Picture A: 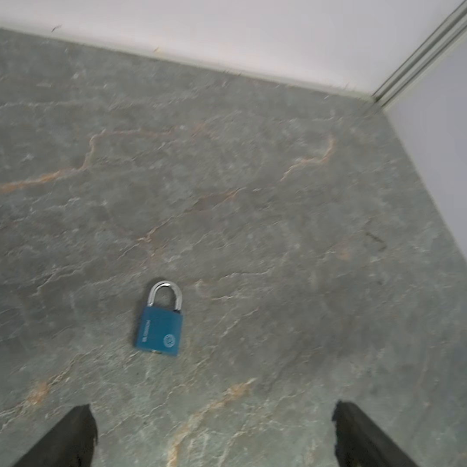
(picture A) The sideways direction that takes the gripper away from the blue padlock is right.
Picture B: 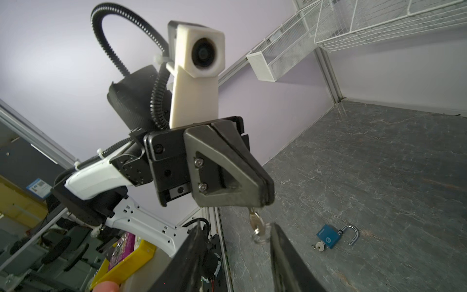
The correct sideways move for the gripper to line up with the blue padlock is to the right.
